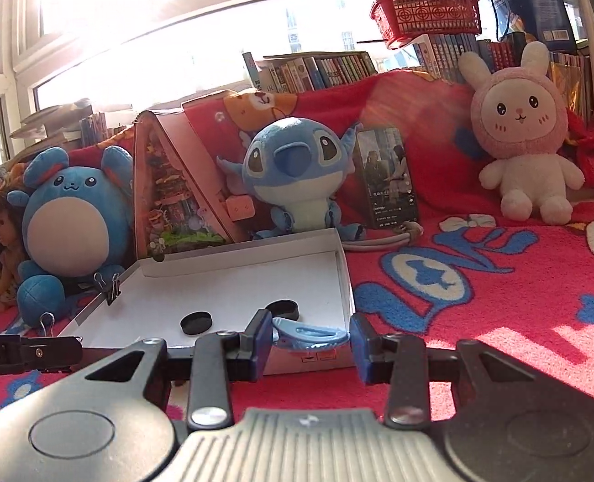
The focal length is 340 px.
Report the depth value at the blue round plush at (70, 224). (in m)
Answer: It's 0.429 metres away.
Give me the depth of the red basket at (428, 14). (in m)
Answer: The depth is 0.490 metres.
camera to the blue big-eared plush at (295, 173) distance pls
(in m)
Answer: Roughly 0.435 metres.
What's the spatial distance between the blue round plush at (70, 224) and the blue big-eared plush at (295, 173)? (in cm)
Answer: approx 34.4 centimetres
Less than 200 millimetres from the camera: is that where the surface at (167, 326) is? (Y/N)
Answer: N
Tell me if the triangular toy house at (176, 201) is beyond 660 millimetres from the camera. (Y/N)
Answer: N
